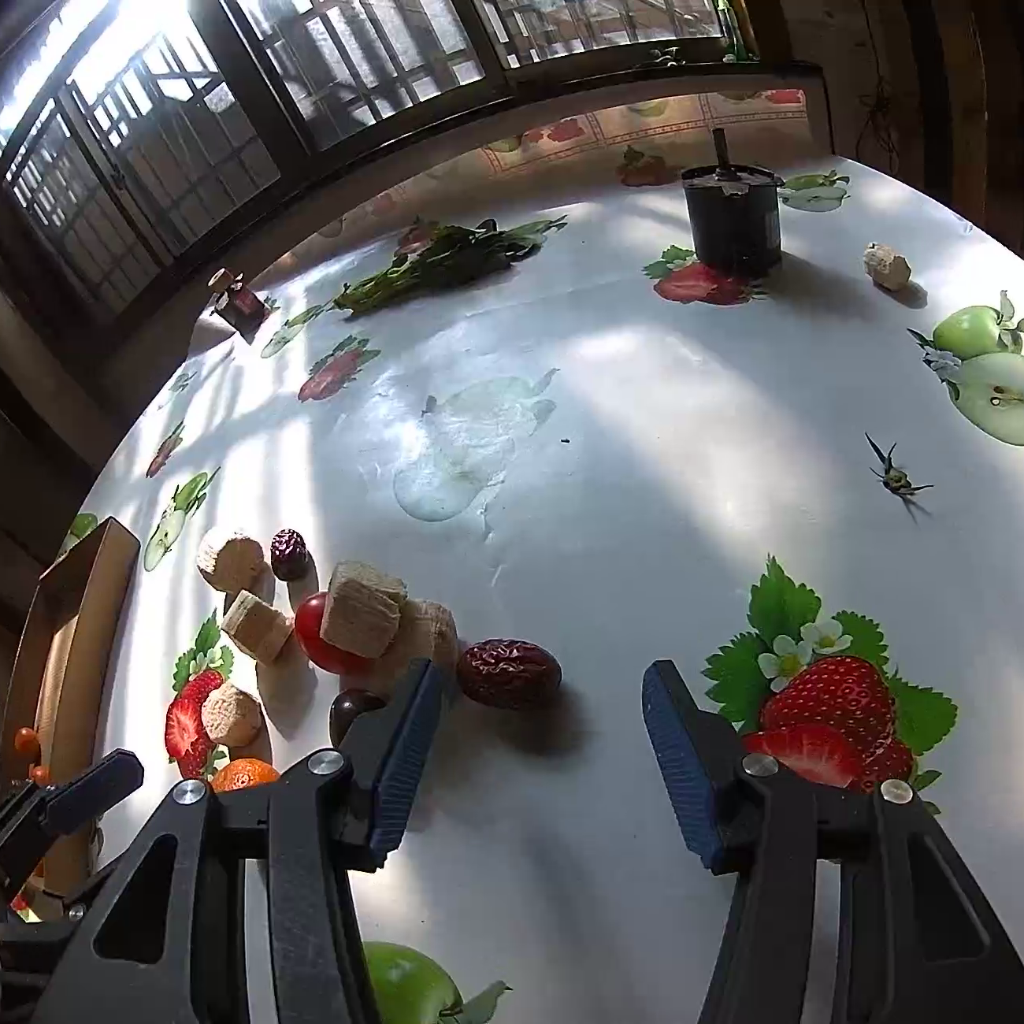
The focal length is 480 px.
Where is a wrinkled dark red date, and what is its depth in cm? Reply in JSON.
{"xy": [499, 673], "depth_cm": 13.4}
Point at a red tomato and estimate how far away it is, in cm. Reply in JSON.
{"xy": [329, 659], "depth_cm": 15.6}
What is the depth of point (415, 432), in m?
0.240
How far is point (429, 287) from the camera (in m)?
0.353
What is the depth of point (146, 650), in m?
0.229
